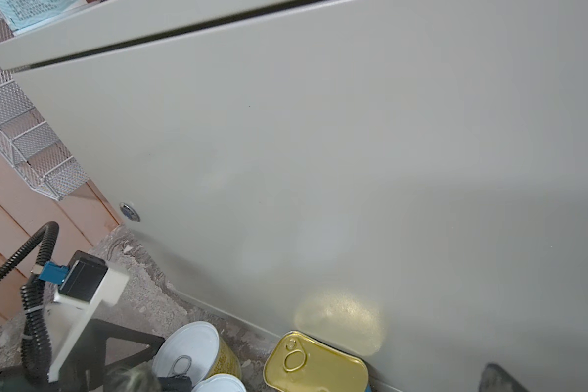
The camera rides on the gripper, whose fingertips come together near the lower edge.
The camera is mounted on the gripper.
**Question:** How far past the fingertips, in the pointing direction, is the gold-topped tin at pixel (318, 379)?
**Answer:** Roughly 0.139 m.

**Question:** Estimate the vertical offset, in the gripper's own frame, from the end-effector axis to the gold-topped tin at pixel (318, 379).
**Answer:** 0.192 m down.

